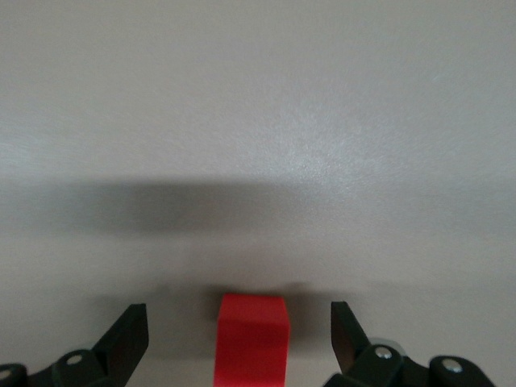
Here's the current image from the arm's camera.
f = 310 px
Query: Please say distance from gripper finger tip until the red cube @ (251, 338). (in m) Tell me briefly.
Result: Measured at the fingertips, my distance to the red cube @ (251, 338) is 0.021 meters.
